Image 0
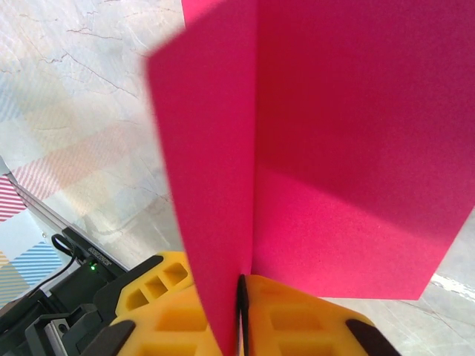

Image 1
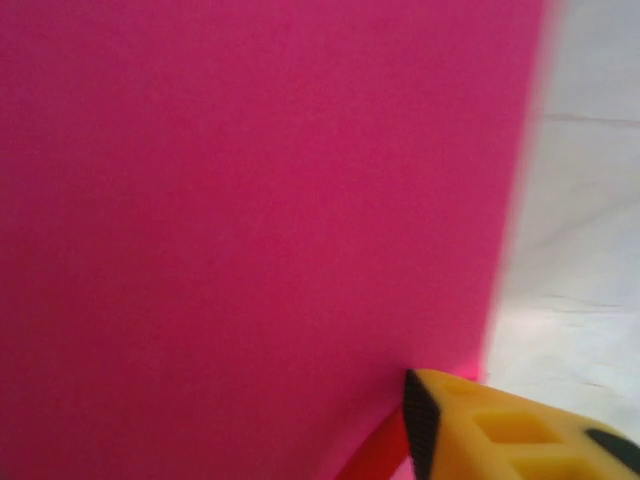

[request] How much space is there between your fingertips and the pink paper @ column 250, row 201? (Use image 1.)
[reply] 4.8 cm
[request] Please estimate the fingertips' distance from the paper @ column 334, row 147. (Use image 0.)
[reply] 5.4 cm
